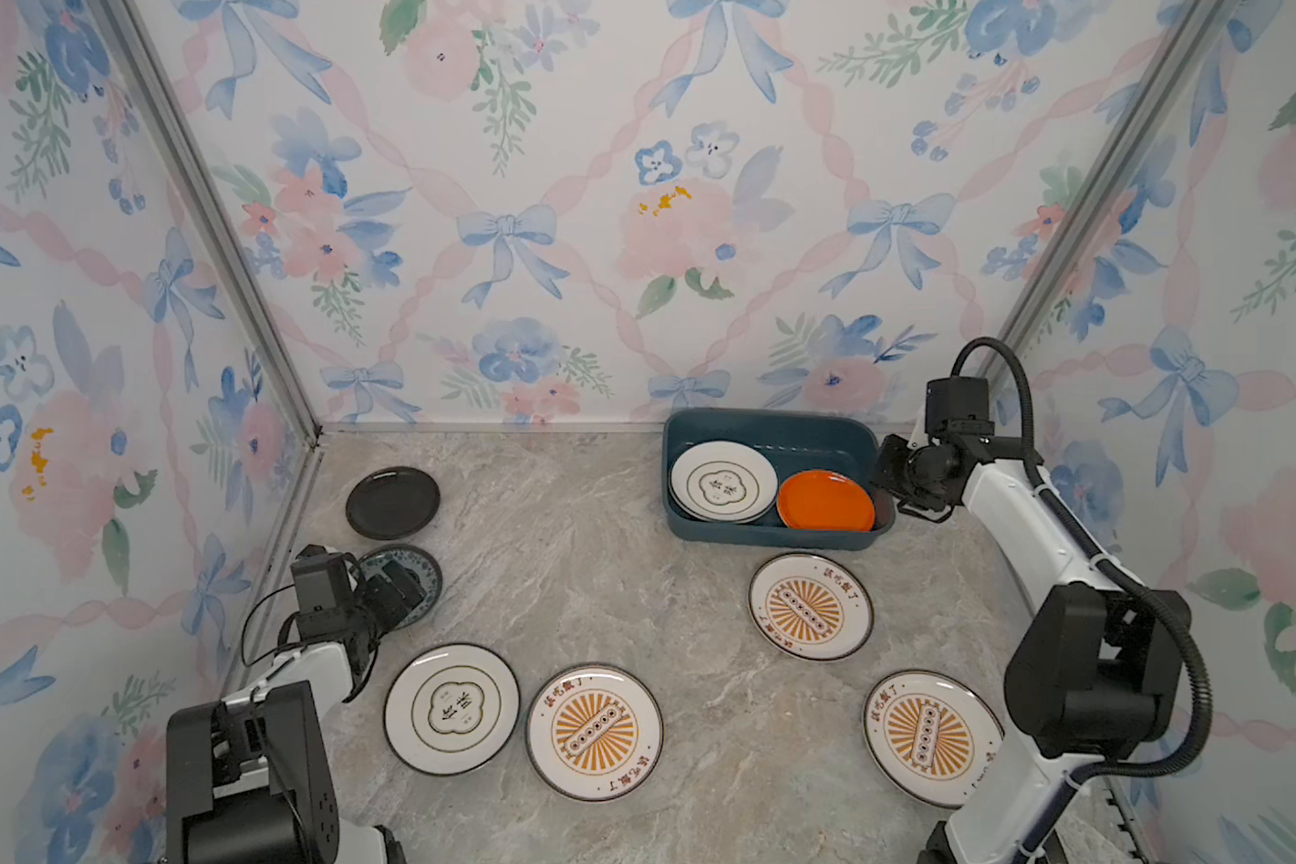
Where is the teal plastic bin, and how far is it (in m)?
(791, 439), 1.161 m
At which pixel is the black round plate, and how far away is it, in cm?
(396, 501), 111.4 cm
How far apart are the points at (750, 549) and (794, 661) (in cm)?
19.4
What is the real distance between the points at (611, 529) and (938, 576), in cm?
50.6
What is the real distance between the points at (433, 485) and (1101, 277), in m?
1.020
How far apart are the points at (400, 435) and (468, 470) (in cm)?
15.2
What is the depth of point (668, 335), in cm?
112.4
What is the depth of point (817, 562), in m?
1.035
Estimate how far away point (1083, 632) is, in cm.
49.8
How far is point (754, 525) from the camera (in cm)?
108.1
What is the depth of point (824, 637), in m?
0.970
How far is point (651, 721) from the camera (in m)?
0.887
